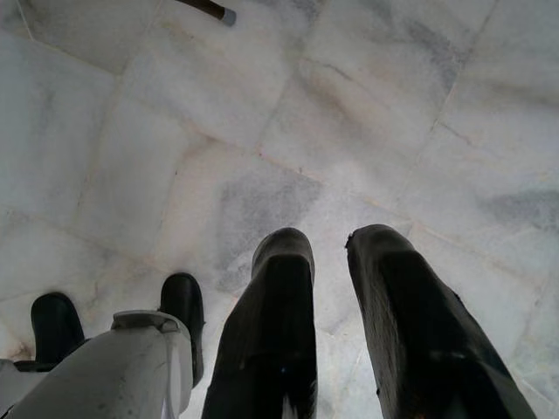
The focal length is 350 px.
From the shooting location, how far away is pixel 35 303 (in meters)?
0.63

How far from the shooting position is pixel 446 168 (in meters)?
0.68

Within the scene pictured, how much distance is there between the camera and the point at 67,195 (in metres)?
0.64

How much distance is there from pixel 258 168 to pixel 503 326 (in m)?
0.57

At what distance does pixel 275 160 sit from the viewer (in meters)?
0.66

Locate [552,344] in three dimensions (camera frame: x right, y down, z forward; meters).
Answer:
(0.539, 0.272, 0.684)

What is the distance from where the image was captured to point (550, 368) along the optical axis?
68.2 centimetres

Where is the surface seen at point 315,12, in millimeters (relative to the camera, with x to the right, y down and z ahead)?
(74, -369, 670)

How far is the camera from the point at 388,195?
26.40 inches

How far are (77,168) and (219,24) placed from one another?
1.230 ft

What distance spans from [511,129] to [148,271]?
754 millimetres

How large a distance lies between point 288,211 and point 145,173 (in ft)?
0.89

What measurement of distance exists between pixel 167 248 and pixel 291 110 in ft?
1.13

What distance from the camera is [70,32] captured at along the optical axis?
0.65m

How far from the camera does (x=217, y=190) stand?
2.143ft

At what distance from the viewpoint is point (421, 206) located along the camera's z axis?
67.4 cm

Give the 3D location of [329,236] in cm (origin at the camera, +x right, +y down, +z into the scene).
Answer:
(9.9, 5.7, 66.2)

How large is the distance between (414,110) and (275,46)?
29.3 cm
